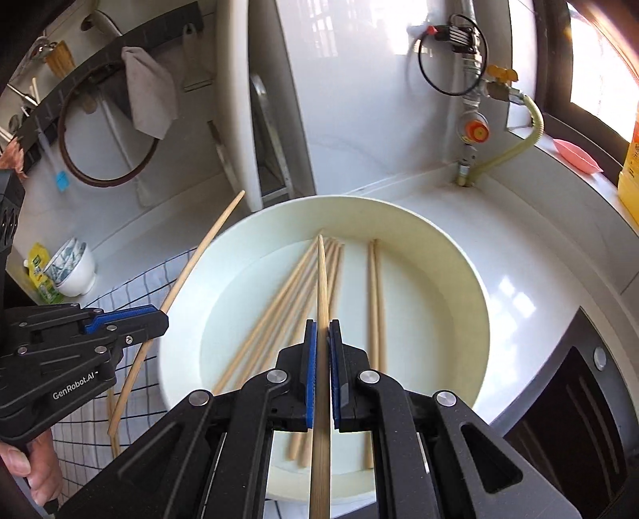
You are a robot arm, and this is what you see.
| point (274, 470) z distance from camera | 14.5 cm |
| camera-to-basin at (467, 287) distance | 18.6 cm |
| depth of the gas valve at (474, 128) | 25.3 cm |
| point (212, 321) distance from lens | 25.3 cm |
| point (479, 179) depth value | 35.9 cm |
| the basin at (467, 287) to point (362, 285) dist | 10.8 cm |
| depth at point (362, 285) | 25.4 cm |
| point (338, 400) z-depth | 7.1 cm |
